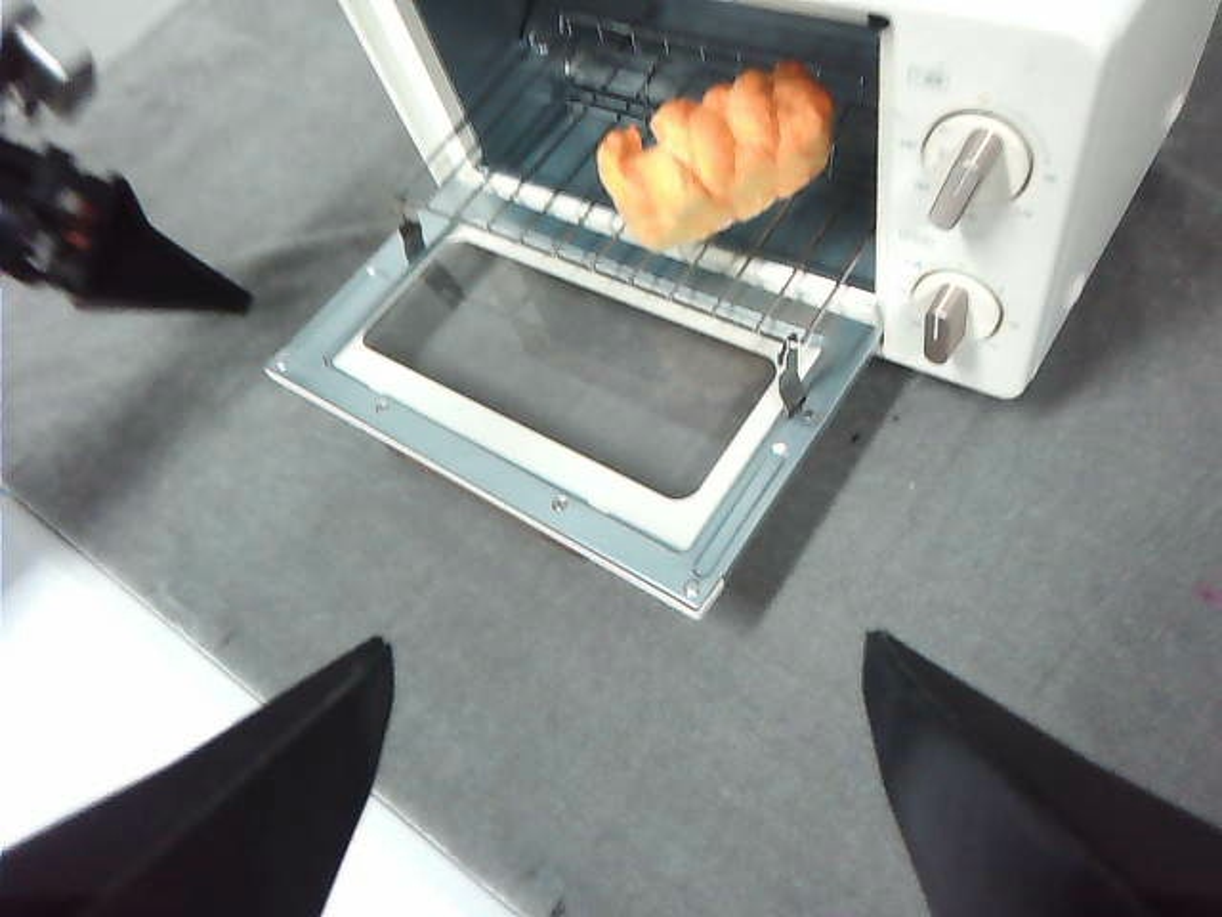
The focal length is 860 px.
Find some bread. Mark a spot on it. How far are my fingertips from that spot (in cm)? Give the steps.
Where the fingertips would meet: pixel (633, 662), depth ≈ 12.3 cm
Bread: pixel (745, 148), depth ≈ 36.7 cm
Forward = object depth - fingertip depth = 36.7 - 12.3 = 24.4 cm
Right of the fingertips ≈ 5.0 cm
Down from the fingertips ≈ -16.1 cm
Total distance = sqrt(forward^2 + right^2 + down^2) = sqrt(24.4^2 + 5.0^2 + (-16.1)^2) = 29.7 cm
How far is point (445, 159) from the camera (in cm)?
52.1
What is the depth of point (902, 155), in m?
0.308
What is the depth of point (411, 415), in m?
0.441
